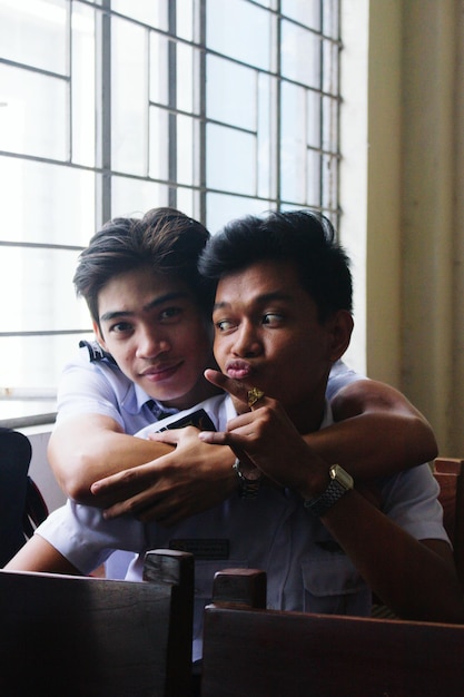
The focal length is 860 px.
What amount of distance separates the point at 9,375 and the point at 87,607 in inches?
65.0

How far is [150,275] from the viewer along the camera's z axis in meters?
1.43

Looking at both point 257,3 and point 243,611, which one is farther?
point 257,3

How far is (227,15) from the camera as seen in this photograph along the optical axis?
135 inches

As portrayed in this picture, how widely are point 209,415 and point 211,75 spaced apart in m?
2.21

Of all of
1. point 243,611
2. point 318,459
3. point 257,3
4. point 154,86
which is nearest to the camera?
point 243,611

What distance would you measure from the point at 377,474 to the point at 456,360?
3294 mm

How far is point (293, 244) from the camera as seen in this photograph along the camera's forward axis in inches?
51.0

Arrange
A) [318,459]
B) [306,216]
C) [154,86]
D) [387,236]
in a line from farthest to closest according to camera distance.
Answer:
1. [387,236]
2. [154,86]
3. [306,216]
4. [318,459]

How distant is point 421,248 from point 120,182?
6.85 feet

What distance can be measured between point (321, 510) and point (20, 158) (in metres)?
1.57

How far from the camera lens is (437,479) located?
166 centimetres

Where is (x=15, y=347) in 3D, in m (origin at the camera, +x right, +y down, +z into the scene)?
(-0.61, 0.00, 2.43)

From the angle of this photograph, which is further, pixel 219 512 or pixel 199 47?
pixel 199 47

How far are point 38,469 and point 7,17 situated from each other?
1226 mm

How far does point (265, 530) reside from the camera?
1.26 metres

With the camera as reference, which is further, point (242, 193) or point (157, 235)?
point (242, 193)

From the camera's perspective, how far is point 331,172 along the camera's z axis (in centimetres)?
413

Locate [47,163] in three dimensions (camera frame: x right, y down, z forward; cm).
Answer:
(-52, -52, 243)

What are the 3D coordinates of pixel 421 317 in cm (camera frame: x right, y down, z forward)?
(96, -15, 436)

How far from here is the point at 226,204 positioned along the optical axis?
3377 mm

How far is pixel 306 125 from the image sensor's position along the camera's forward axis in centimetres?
399

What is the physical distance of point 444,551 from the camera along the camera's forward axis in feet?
4.04
